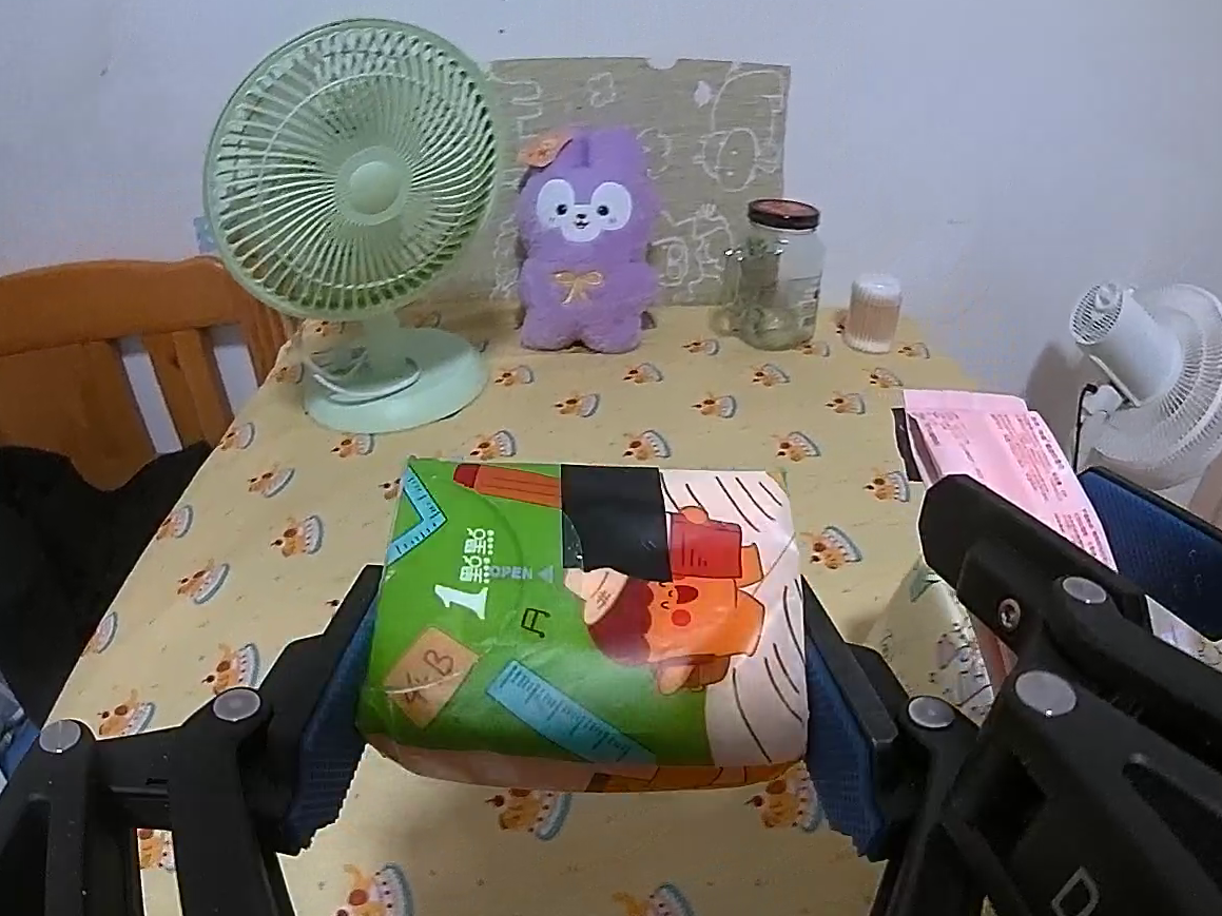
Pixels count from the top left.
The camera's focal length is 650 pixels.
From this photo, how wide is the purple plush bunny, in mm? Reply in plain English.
I'd say 121mm.
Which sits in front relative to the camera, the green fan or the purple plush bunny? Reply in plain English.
The green fan is closer to the camera.
